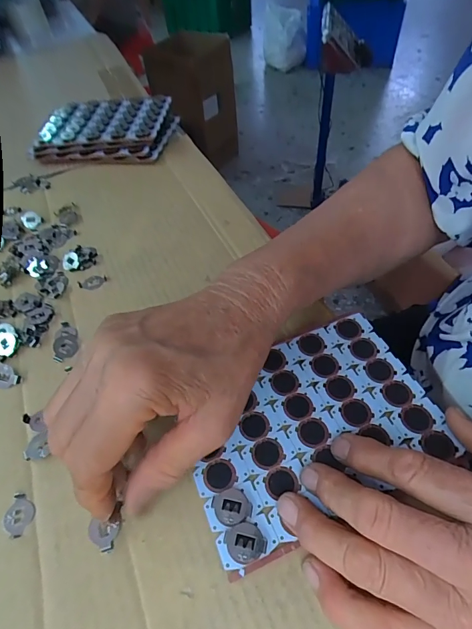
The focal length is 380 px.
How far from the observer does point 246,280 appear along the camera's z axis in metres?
0.21

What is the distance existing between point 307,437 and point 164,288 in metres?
0.17

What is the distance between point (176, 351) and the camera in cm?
17.1

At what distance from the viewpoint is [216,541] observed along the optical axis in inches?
7.70

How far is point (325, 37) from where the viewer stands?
101.4 centimetres

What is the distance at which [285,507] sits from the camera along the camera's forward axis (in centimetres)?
19.6

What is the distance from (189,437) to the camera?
186 millimetres

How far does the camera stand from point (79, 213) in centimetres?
38.8

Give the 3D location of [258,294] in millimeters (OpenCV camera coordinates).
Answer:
(12, -11, 205)

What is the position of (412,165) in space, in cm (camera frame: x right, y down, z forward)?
(13.2, -11.2, 28.5)

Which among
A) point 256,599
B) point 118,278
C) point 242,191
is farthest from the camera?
point 242,191

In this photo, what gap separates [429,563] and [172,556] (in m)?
0.12

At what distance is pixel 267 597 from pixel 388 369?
0.15m

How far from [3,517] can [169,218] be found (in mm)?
273

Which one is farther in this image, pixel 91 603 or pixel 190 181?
pixel 190 181

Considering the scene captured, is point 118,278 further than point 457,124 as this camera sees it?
Yes

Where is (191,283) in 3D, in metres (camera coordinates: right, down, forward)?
(-0.037, -0.026, 0.316)

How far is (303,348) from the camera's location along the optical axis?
26.1 cm

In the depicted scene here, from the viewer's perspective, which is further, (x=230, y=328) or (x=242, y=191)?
(x=242, y=191)

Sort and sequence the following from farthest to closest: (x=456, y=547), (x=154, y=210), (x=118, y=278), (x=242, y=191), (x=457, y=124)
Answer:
1. (x=242, y=191)
2. (x=154, y=210)
3. (x=118, y=278)
4. (x=457, y=124)
5. (x=456, y=547)

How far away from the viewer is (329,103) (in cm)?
125.2

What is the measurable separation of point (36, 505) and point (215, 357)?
14.2 centimetres
